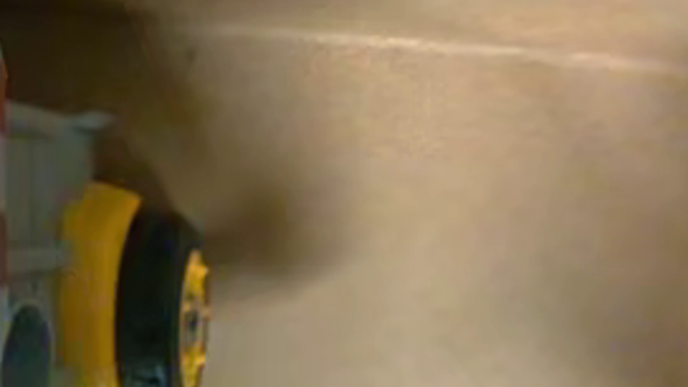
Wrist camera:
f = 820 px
Give the depth of the spot at (595, 44) relative to the camera. Answer in centimetres. Number only.

13.8

From where this photo was taken, how far away is the spot at (325, 41)? Answer in centimetres. Number only.

14.5

From the spot at (325, 41), how far is the spot at (469, 322)? Answer in centimetres. Number only.

5.5

Tell me the distance between the camera and the spot at (365, 223). Answer in centimetres. Number only.

14.6

how far apart the spot at (365, 223) and the spot at (102, 29)
Answer in centimetres. Number only.

5.7

Is the spot at (666, 54) less than 20 cm from the camera? Return a boolean.

true

For this image, determine the depth of the spot at (72, 36). Answer in centimetres. Number only.

14.4

